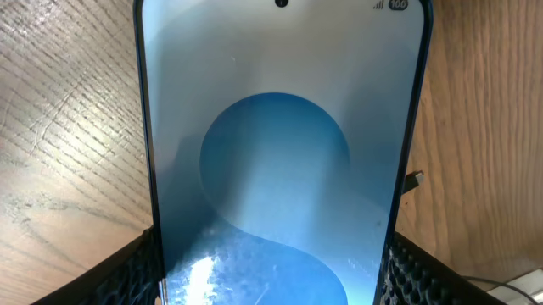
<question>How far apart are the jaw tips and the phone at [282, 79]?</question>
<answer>2.3 in</answer>
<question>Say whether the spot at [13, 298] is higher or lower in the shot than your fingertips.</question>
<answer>lower</answer>
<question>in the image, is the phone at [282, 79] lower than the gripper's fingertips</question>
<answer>no</answer>
